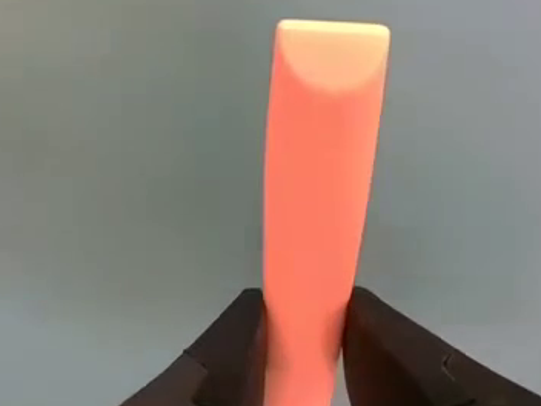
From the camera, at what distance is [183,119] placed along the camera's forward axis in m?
0.13

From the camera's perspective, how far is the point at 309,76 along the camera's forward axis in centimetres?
8.5

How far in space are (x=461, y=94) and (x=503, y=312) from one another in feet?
0.19

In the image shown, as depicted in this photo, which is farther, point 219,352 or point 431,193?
point 431,193

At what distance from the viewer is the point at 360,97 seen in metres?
0.09

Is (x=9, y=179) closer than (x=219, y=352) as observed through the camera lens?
No

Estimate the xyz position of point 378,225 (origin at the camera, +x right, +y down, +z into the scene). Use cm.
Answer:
(2.8, 0.6, 12.9)

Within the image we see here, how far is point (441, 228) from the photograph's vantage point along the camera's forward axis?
12.8 cm

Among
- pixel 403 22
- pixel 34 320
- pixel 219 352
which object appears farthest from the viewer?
pixel 34 320

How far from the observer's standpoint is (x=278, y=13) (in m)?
0.12

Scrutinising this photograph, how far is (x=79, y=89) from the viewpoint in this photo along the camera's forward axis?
12.5 cm

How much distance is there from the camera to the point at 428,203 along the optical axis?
0.13 m

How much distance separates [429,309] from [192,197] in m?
0.07

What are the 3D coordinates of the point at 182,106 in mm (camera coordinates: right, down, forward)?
(-22, -24, 125)

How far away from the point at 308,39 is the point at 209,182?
0.05 m

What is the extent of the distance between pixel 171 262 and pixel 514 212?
0.09 metres

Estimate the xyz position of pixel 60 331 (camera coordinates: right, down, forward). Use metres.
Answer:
(-0.061, 0.037, 0.142)

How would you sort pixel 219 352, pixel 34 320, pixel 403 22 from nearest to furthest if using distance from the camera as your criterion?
pixel 219 352 → pixel 403 22 → pixel 34 320

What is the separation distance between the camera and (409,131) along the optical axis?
4.83 inches

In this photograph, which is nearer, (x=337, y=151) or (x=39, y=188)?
(x=337, y=151)

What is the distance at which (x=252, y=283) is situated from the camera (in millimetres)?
135

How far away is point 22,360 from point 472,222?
0.437ft

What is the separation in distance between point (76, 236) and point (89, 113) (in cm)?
3.3
